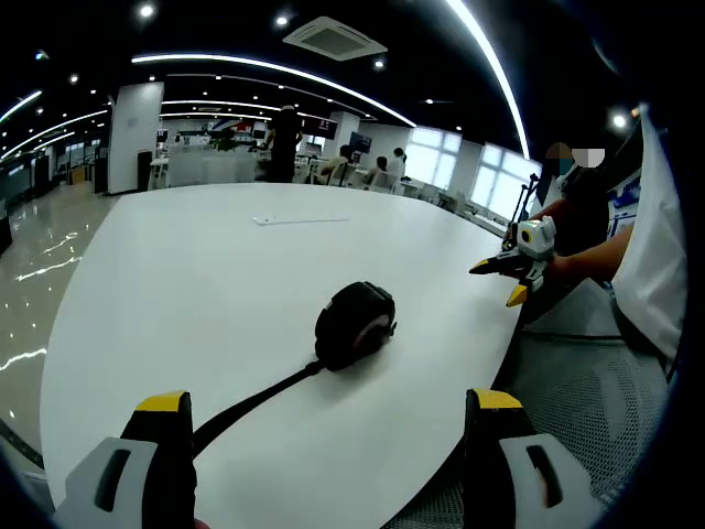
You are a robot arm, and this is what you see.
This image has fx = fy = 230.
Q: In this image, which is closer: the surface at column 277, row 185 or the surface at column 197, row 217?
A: The surface at column 197, row 217, by the look of it.
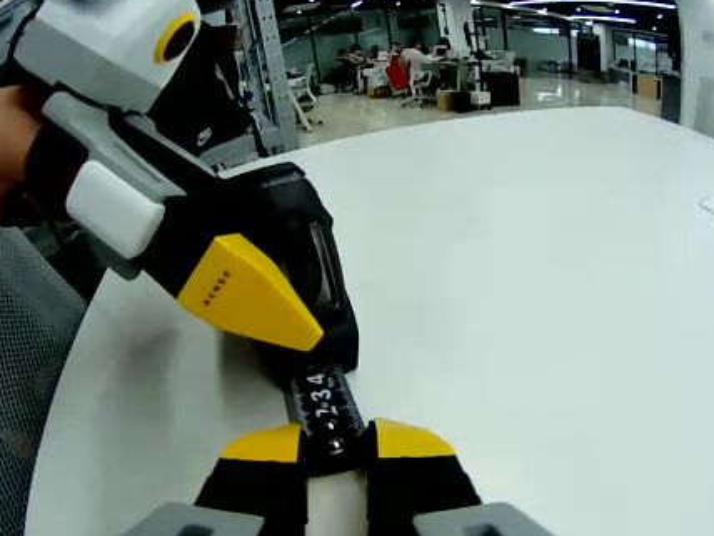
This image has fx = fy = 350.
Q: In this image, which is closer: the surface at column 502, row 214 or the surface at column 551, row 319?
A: The surface at column 551, row 319, by the look of it.
